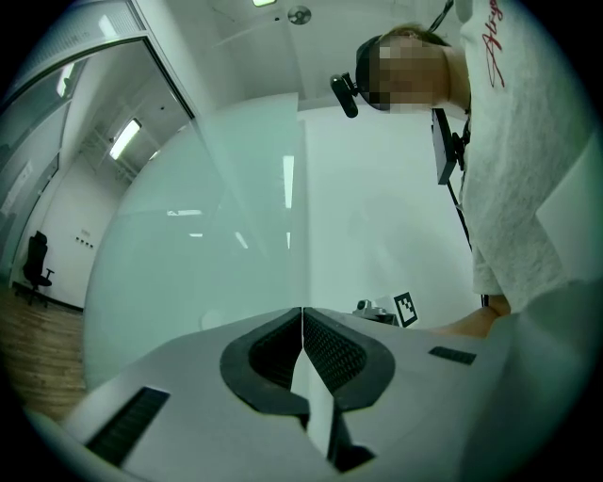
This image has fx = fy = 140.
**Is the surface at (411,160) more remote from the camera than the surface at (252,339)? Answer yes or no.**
Yes

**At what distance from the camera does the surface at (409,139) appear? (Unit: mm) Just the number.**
557

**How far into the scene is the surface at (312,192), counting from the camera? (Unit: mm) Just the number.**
546

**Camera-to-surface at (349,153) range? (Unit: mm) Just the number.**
606

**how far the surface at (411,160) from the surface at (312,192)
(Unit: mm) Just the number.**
494

